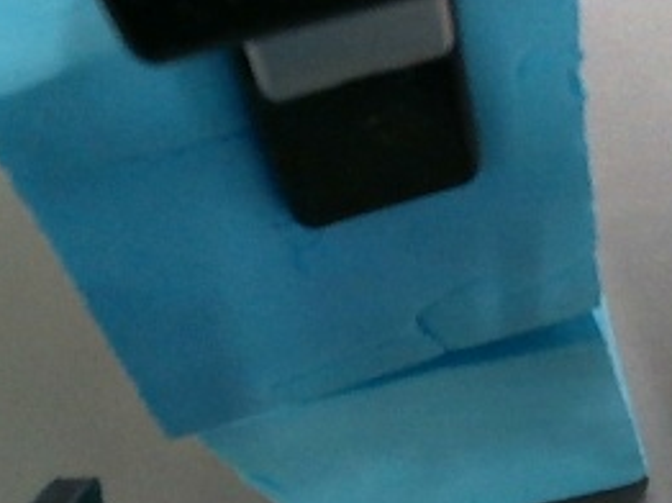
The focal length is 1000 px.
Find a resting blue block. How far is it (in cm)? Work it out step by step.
Position in the image: (511, 424)
Edge pixels: (275, 502), (622, 394)
Span in the image = sqrt((622 - 275)**2 + (502 - 394)**2) = 363 px
True span ~ 6.3 cm
Distance = focal length * true span / span in the image = 1000 * 6.3 / 363 = 17.4 cm
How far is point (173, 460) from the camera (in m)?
0.215
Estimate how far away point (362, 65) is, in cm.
9.3
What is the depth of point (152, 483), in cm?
21.2
